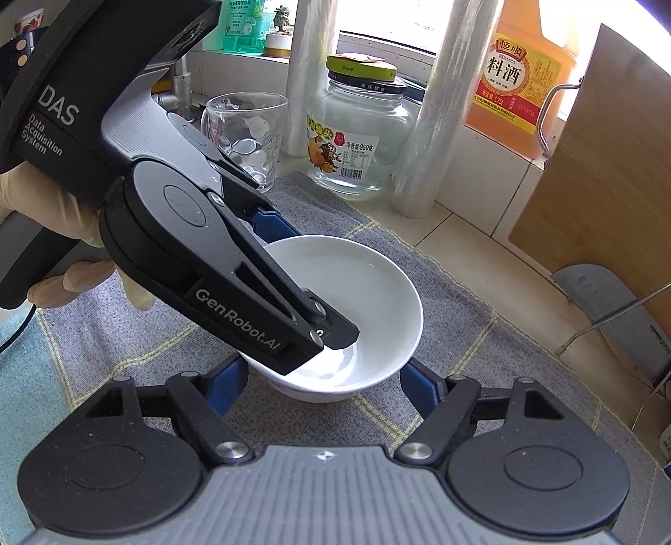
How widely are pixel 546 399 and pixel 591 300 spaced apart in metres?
0.219

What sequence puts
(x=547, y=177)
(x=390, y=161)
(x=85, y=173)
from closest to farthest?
(x=85, y=173), (x=547, y=177), (x=390, y=161)

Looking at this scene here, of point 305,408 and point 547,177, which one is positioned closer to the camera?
point 305,408

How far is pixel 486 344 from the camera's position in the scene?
0.747 feet

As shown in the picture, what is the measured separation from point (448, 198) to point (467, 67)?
0.171 metres

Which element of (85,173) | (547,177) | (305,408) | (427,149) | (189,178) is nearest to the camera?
(85,173)

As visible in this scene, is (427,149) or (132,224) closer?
(132,224)

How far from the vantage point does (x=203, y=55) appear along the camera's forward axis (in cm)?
50.2

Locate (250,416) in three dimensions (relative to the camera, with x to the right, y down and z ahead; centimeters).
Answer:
(-4.3, 7.5, 16.8)

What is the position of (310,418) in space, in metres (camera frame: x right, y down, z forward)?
(-0.008, 0.077, 0.173)

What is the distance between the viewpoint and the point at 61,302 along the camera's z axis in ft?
0.363

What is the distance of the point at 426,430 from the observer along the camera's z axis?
63mm

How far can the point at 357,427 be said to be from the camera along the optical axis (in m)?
0.174

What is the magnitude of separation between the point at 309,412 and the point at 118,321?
0.149 meters

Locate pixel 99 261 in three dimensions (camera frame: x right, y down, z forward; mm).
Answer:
(-100, -11, 113)

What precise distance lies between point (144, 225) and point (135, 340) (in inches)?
6.03

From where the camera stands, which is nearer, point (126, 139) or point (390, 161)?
point (126, 139)

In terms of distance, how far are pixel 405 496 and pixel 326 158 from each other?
314 mm

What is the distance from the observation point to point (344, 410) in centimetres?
18.0

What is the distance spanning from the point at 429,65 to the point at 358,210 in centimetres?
28.7

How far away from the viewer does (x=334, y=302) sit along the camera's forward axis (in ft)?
0.678

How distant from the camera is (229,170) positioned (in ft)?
0.563

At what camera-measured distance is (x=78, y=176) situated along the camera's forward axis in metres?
0.066
